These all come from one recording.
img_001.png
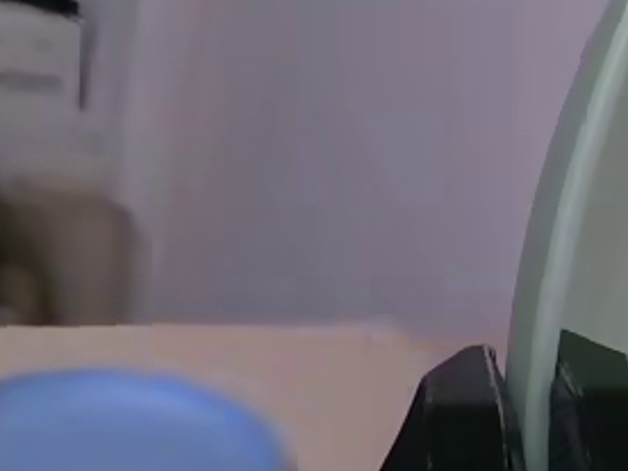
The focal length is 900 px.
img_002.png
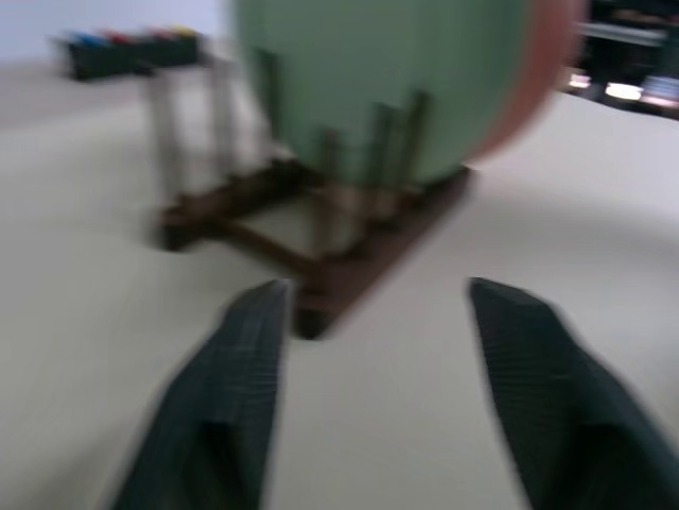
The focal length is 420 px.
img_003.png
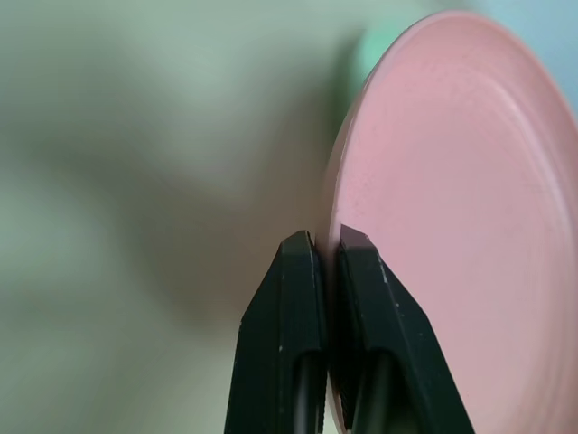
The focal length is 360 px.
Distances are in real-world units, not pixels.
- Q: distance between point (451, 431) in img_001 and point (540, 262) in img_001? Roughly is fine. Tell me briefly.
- My estimate is 18 mm.
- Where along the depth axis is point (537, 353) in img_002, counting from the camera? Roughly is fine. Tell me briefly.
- Around 72 mm.
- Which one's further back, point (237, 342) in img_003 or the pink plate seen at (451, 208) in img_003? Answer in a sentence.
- It would be the pink plate seen at (451, 208) in img_003.
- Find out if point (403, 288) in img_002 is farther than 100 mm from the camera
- yes
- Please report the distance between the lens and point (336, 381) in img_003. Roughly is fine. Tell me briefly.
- That's 74 mm.
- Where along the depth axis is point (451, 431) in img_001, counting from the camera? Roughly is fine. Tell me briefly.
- 71 mm.
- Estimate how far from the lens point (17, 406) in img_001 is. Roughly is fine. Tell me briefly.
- Around 547 mm.
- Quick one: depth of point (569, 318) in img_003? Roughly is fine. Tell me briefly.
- About 183 mm from the camera.
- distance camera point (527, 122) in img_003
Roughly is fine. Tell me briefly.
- Approximately 187 mm.
